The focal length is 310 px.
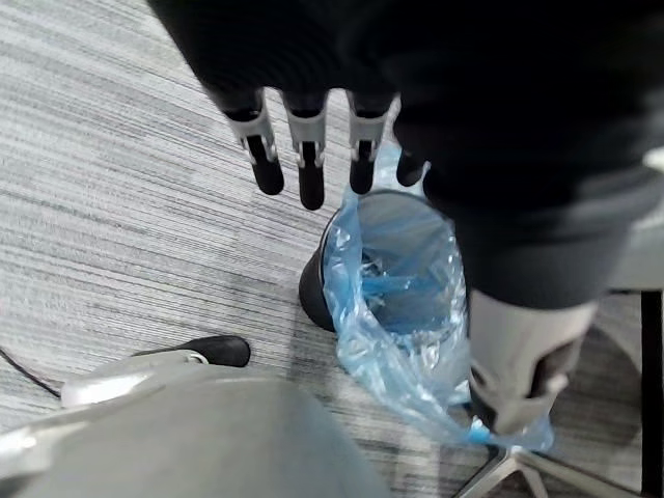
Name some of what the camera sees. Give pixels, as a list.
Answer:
- blue-bagged small bin (314, 295)

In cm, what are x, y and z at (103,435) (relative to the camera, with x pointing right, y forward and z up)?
(-8.8, 11.5, -6.5)

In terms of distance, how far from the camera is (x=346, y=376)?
0.585 m

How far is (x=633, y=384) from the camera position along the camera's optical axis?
81.2cm

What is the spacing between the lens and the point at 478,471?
63.6 cm

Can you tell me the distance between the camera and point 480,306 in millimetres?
62

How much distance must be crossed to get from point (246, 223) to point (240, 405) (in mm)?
484

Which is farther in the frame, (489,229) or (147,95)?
(147,95)

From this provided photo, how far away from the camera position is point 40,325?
0.452m

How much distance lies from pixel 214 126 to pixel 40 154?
10.65 inches

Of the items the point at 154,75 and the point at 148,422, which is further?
the point at 154,75

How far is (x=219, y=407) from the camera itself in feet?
0.404

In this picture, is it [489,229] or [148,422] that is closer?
[489,229]

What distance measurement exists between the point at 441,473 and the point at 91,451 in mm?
679

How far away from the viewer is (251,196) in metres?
0.586

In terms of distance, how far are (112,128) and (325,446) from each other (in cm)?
63.9

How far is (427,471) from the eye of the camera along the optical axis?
0.608m

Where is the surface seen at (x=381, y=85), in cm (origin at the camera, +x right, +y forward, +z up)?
(0.8, 6.8, 3.8)
